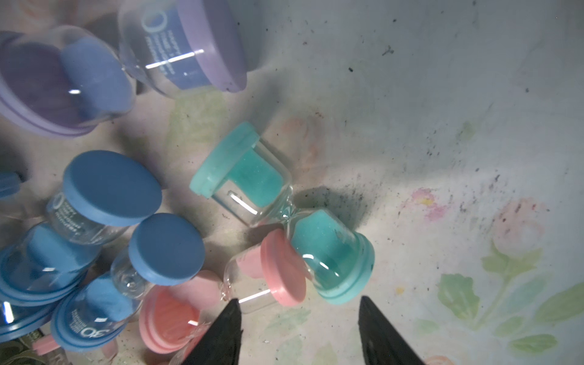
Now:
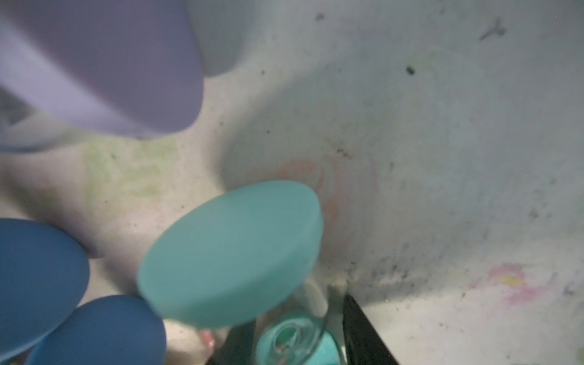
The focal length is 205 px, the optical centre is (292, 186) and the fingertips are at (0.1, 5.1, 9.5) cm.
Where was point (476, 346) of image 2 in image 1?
[414, 257]
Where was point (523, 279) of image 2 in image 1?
[433, 199]
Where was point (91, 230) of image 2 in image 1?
[163, 166]
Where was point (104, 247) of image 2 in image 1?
[169, 179]
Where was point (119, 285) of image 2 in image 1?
[173, 210]
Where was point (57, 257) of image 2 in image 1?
[145, 179]
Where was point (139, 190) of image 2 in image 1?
[199, 138]
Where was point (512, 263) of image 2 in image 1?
[424, 188]
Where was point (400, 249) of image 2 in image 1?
[355, 178]
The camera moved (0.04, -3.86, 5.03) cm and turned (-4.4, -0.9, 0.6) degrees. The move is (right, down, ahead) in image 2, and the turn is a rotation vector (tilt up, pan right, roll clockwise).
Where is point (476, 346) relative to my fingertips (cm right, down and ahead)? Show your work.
Match in image 1: (414, 257)
Lens distortion: small
Corrected for the turn = (414, 257) rotated by (4.4, 0.9, -0.6) degrees = (416, 239)
Parallax in y = 239 − 346 = -107 px
Pixels from centre = 239 − 186 = 53 px
Depth = (focal length × move down − pixels from centre × move ahead) ÷ parallax = (205 × (-3.86) − 53 × 5.03) ÷ (-107) = (-791.3 − 266.59) ÷ (-107) = -1057.89 ÷ (-107) = 9.9 cm
Right of the camera ≈ 8.9 cm
Down from the camera ≈ 7.2 cm
From the fingertips = (right, down, depth) − fingertips = (8.9, 7.2, 9.9) − (0.1, 5.1, 9.5) = (8.8, 2.1, 0.4) cm
Between the fingers? no
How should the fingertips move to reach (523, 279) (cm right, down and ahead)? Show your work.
Match in image 1: (433, 199)
Lens distortion: small
Corrected for the turn = (433, 199) rotated by (4.4, 0.9, -0.6) degrees = (438, 182)
Parallax in y = 182 − 279 = -97 px
Pixels from centre = 182 − 186 = -4 px
Depth = (focal length × move down − pixels from centre × move ahead) ÷ parallax = (205 × (-3.86) − (-4) × 5.03) ÷ (-97) = (-791.3 − (-20.12)) ÷ (-97) = -771.18 ÷ (-97) = 8.0 cm
Right of the camera ≈ 9.1 cm
Down from the camera ≈ 3.3 cm
From the fingertips = (right, down, depth) − fingertips = (9.1, 3.3, 8.0) − (0.1, 5.1, 9.5) = (9.0, -1.8, -1.5) cm
Between the fingers? no
